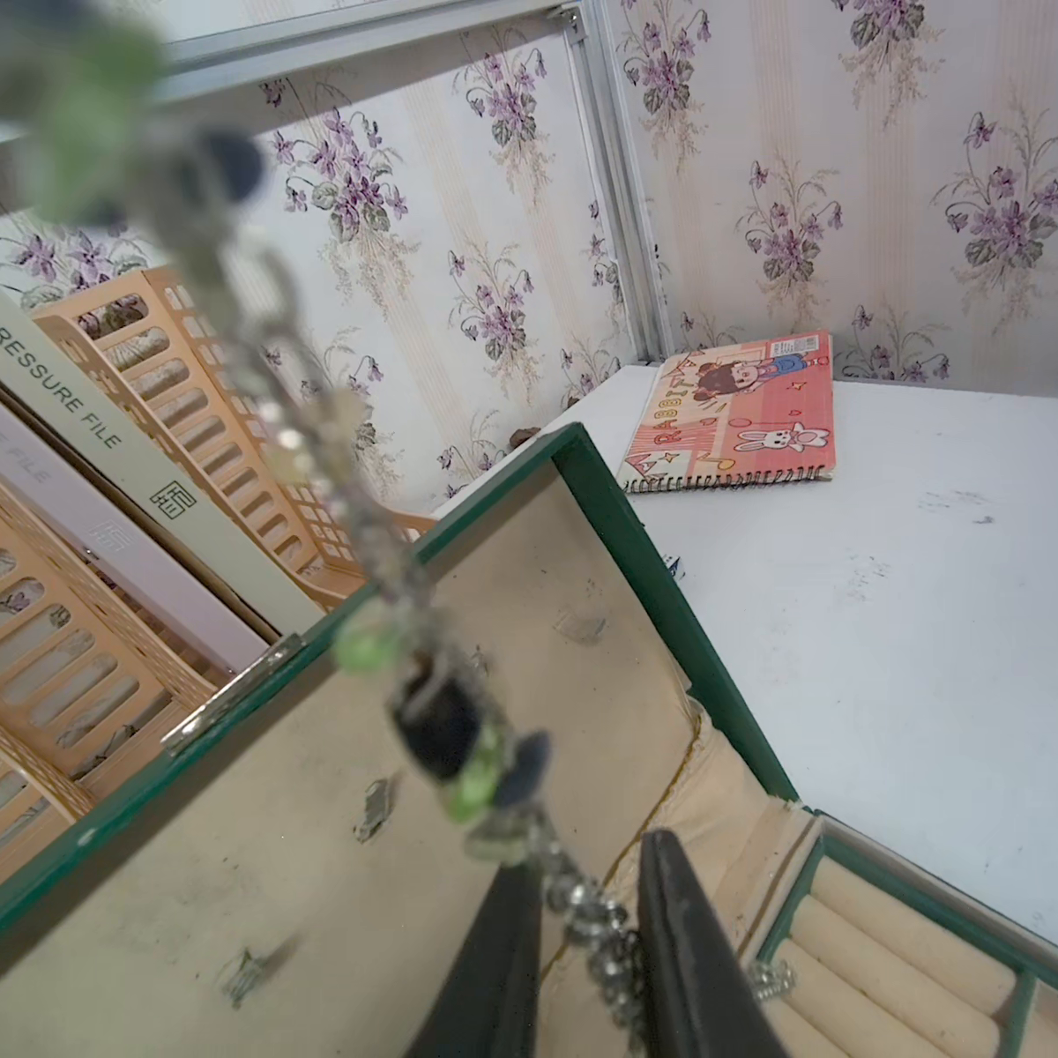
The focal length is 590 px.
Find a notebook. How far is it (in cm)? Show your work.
Position in the image: (737, 420)
Edges: (641, 418), (832, 405)
Apparent size = sqrt((832 - 641)^2 + (418 - 405)^2) = 191 px
Actual size ≈ 19.0 cm
Distance = focal length * actual size / apparent size = 590 * 19.0 / 191 = 58.7 cm
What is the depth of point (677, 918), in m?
0.07
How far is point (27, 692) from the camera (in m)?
0.41
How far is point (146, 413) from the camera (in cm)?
44.7
